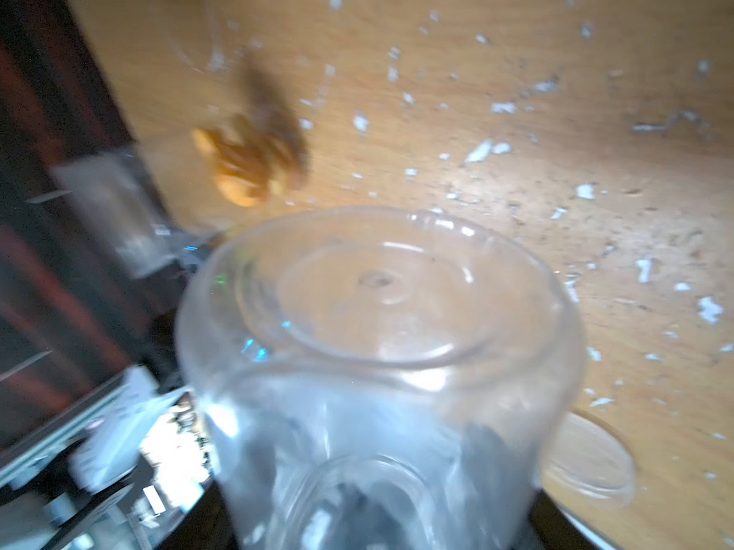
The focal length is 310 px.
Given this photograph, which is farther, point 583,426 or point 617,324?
point 583,426

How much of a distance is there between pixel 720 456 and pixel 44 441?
929 millimetres

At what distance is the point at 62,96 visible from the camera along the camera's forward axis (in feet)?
1.467

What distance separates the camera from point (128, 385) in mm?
384

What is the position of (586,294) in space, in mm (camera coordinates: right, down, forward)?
(102, 8, 145)

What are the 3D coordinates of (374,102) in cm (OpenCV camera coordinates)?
(0.4, -8.7, 16.6)

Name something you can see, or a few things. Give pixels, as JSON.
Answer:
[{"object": "empty jar", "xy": [375, 343]}]

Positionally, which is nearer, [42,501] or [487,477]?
[487,477]

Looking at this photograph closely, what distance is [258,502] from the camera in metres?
0.081

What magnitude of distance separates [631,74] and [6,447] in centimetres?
95.4

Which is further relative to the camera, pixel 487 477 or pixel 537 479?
pixel 537 479

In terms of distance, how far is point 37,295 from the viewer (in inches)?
20.25

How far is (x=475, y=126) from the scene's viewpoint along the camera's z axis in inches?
5.45

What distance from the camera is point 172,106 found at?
12.82 inches

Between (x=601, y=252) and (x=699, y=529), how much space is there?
16.6cm

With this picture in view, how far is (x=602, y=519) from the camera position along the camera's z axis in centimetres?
21.7

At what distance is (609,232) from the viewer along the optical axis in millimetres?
126

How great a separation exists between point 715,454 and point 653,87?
15.8 centimetres
